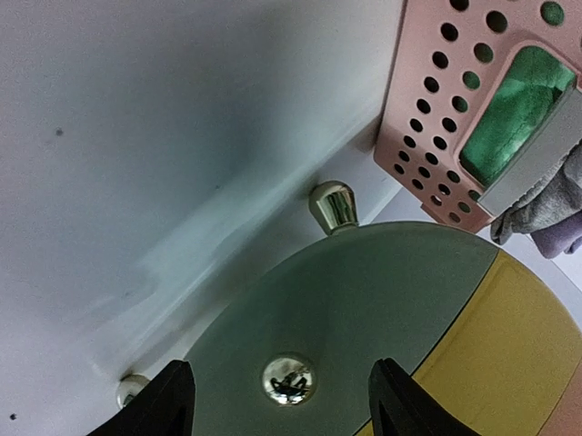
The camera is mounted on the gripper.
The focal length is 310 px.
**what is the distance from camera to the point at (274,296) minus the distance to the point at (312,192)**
-3.9 cm

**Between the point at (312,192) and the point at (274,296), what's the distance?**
6.4 cm

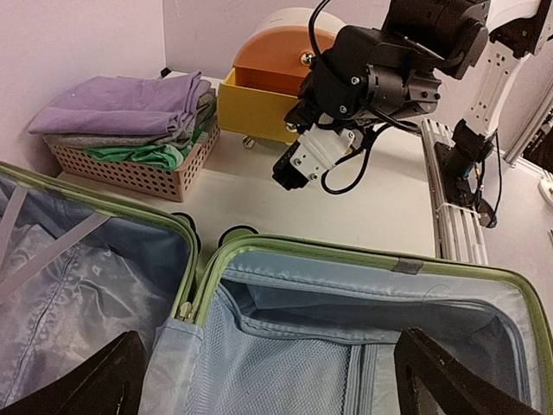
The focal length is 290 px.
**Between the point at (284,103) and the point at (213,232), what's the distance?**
21.2 cm

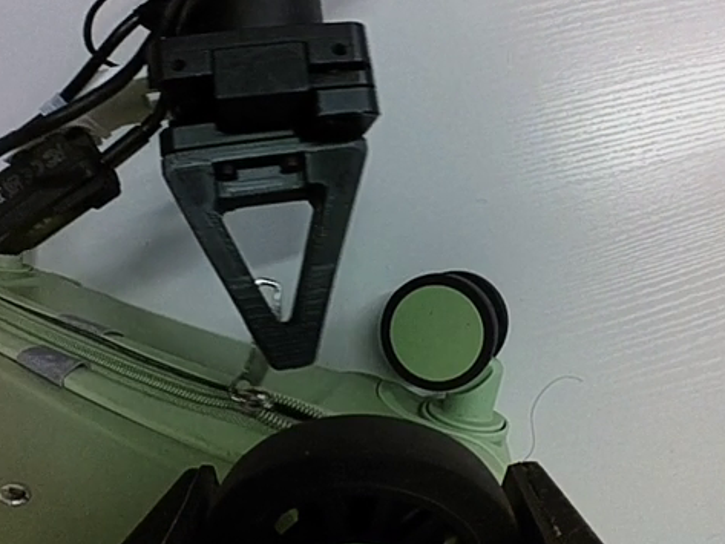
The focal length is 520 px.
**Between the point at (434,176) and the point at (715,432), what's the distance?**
22.8 cm

